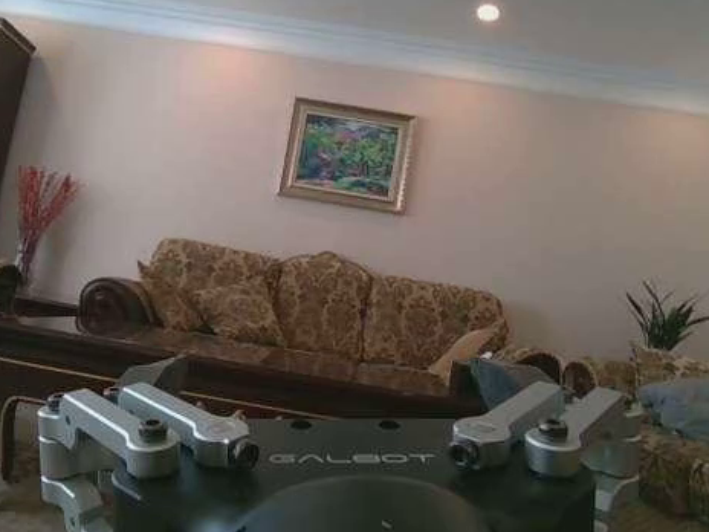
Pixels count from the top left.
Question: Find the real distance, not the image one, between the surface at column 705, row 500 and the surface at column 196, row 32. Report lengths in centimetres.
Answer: Straight line: 358 cm.

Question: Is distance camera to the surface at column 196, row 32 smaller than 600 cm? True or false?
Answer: True

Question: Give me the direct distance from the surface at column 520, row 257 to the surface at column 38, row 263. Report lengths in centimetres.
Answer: Close to 300 cm.

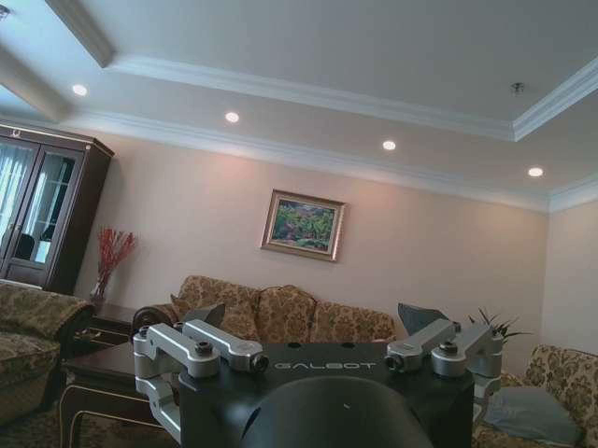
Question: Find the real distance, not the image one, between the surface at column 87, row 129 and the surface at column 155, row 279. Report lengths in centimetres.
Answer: Straight line: 185 cm.

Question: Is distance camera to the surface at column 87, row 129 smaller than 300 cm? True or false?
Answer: False

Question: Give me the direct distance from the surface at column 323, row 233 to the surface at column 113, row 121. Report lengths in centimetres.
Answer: Close to 262 cm.

